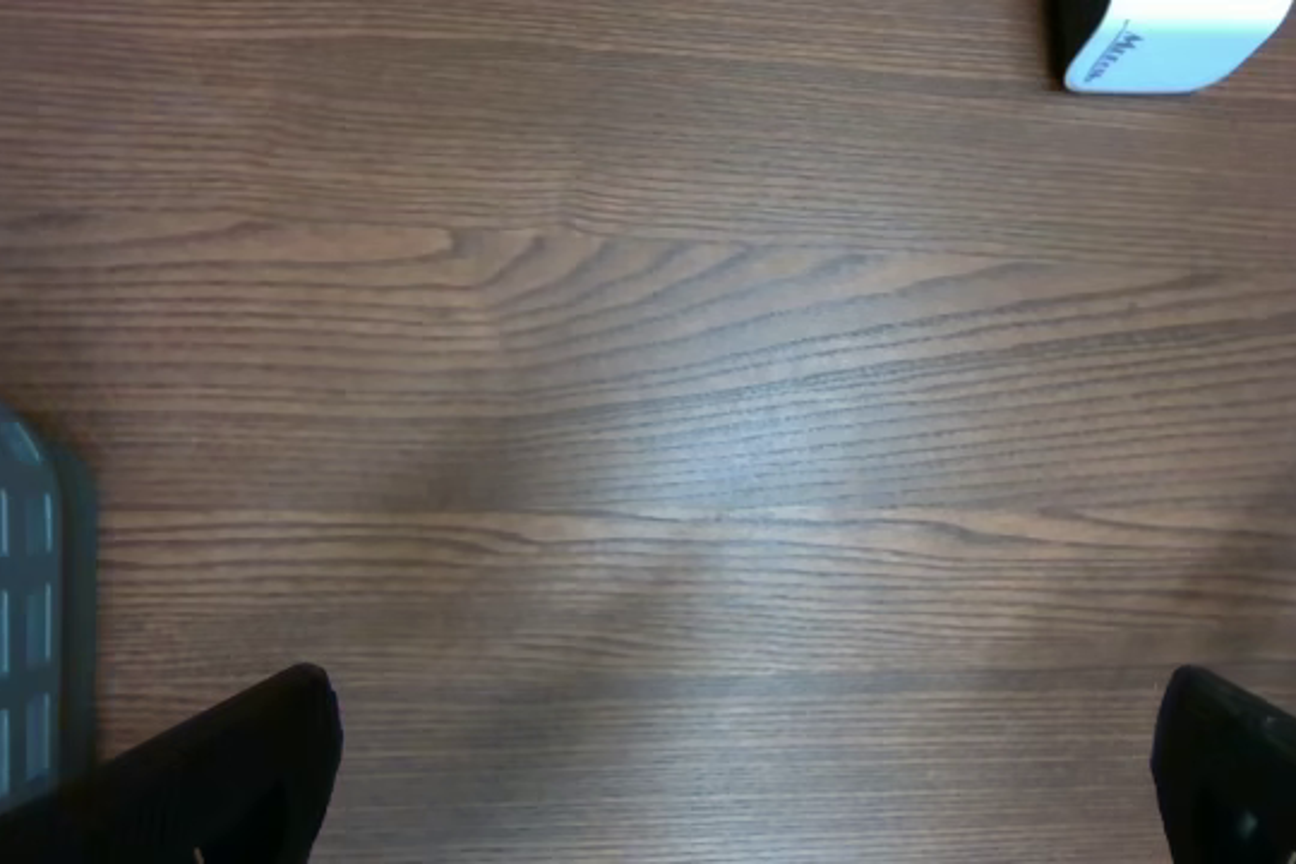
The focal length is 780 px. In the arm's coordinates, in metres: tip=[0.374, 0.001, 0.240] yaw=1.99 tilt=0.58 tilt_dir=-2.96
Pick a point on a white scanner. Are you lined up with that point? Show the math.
White scanner: pixel (1148, 46)
Going straight down, the gripper lands at: (644, 574)
Error right in the picture ≈ 0.223 m
Error up in the picture ≈ 0.241 m
Picture right, in the arm's axes = (cos(yaw), sin(yaw)) = (cos(1.99), sin(1.99)) = (-0.407, 0.913)
Picture up, in the arm's axes = (-sin(yaw), cos(yaw)) = (-0.913, -0.407)
Move = error right × picture right + error up × picture up = 0.223 × (-0.407, 0.913) + 0.241 × (-0.913, -0.407) = (-0.311, 0.106) m
Goal = tip + move = (0.374, 0.001) + (-0.311, 0.106) = (0.063, 0.107) m
Length of the move = √((-0.311)² + 0.106²) = 0.329 m
Lined up (within 0.02 m)? 0.329 ≥ 0.02, so no
